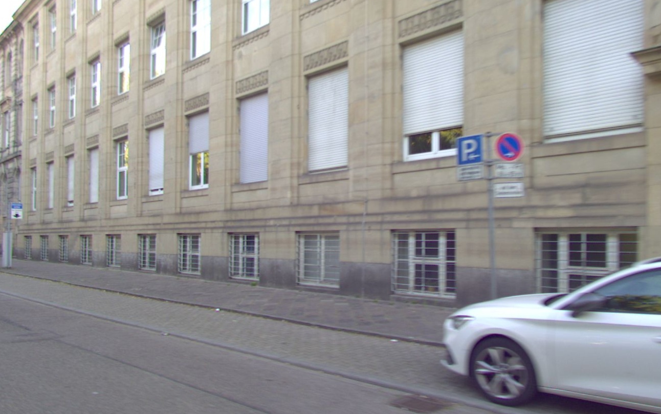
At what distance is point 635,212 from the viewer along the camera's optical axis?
7855 millimetres

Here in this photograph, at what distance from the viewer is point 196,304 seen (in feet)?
39.6

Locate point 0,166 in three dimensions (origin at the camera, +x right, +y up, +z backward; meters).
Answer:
(-24.00, 2.80, -38.01)

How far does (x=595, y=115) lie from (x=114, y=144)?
20680 millimetres

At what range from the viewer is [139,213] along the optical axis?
68.9ft

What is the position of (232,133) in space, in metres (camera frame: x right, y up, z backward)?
(-3.12, 2.24, -16.45)

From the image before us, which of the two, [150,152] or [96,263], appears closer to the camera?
[150,152]

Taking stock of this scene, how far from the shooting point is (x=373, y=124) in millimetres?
11955

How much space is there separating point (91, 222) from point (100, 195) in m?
1.67

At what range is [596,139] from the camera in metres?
8.47

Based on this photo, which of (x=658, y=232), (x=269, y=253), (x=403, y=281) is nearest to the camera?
(x=658, y=232)

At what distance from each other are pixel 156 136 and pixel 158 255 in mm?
4817

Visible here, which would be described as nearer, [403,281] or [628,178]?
[628,178]

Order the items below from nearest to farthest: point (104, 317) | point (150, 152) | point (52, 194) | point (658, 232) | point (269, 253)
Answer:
point (658, 232), point (104, 317), point (269, 253), point (150, 152), point (52, 194)

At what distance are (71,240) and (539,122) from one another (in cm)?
2403

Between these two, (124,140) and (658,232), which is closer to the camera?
(658,232)

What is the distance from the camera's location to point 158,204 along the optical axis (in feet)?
65.4

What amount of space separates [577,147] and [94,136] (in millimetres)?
22828

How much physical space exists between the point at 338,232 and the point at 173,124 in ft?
30.7

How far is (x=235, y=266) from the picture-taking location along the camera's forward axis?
16232 mm

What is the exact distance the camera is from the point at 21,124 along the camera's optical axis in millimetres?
36140

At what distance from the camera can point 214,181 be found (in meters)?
16.9

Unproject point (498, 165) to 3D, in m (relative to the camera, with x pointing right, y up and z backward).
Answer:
(2.38, 0.57, -7.22)
